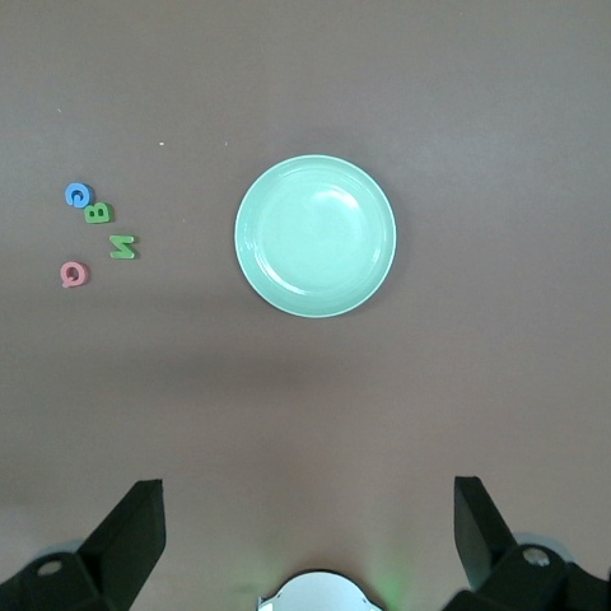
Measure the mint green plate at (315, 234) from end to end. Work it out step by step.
Real size ≈ 19.8 cm
Opposite edges: (315, 155), (315, 317)
Apparent size = 317 - 155 = 162 px
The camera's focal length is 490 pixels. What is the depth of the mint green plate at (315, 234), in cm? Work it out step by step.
Distance from the camera = focal length · real size / apparent size = 490 · 19.8 / 162 = 59.9 cm
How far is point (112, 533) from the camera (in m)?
0.117
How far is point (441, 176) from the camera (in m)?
0.608
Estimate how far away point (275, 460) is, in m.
0.686
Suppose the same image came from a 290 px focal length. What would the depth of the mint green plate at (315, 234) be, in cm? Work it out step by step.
Distance from the camera = focal length · real size / apparent size = 290 · 19.8 / 162 = 35.4 cm
